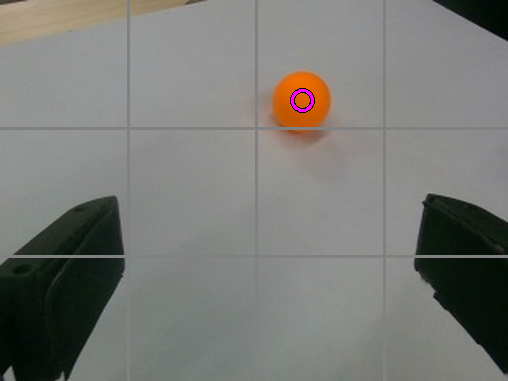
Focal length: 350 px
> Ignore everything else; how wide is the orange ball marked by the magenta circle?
3.9 cm
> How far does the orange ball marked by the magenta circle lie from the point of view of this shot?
22.3 cm
